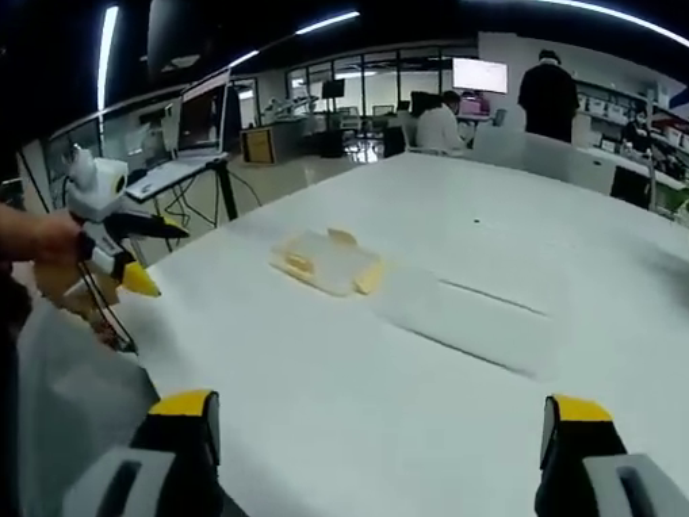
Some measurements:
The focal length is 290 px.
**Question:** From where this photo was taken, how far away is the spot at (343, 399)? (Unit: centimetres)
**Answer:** I'd say 24.3 cm.

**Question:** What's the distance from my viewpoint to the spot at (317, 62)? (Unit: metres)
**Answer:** The spot at (317, 62) sits about 5.371 m away.

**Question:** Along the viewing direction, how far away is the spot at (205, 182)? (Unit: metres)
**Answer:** Depth: 4.457 m.

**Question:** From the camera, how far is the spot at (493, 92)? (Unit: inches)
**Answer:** 94.1 in from the camera.

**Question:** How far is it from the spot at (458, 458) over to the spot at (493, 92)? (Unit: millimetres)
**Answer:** Roughly 3324 mm in a straight line.

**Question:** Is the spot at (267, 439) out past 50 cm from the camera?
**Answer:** no

